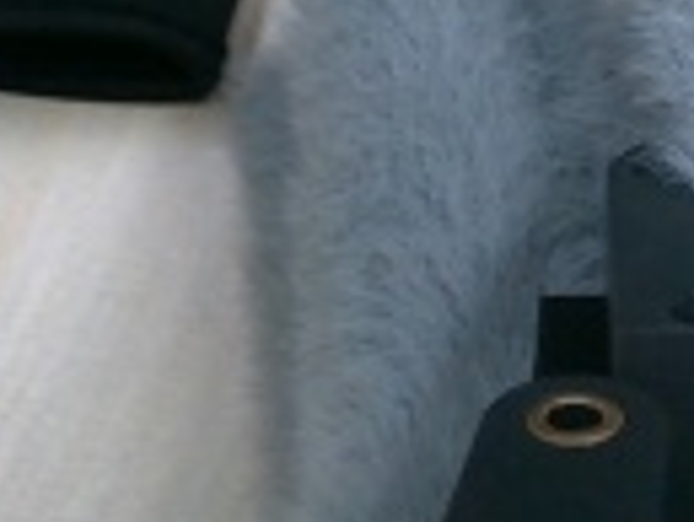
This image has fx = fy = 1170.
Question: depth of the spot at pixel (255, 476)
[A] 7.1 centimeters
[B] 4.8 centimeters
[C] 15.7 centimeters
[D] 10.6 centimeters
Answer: [C] 15.7 centimeters

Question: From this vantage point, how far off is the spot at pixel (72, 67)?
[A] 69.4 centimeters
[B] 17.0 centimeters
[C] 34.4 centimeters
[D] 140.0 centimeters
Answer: [B] 17.0 centimeters

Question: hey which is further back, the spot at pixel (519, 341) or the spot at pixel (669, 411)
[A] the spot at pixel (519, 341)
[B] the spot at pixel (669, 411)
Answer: [A] the spot at pixel (519, 341)

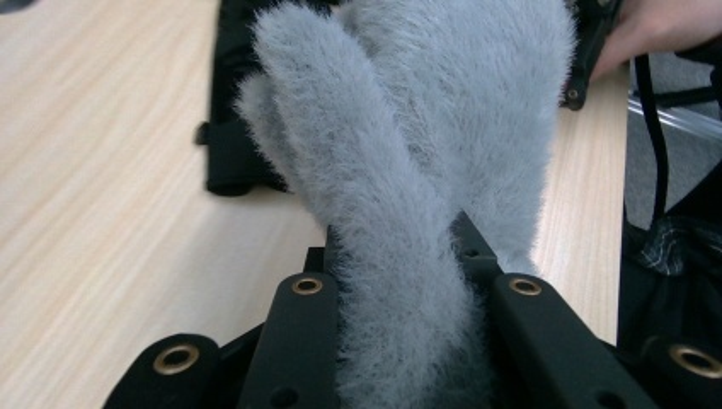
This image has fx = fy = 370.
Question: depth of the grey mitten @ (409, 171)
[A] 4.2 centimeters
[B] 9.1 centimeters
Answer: [B] 9.1 centimeters

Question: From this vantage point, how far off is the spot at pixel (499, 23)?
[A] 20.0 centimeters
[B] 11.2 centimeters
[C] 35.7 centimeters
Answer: [B] 11.2 centimeters

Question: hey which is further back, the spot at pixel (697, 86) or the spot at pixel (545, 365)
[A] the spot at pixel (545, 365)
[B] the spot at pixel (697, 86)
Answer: [B] the spot at pixel (697, 86)

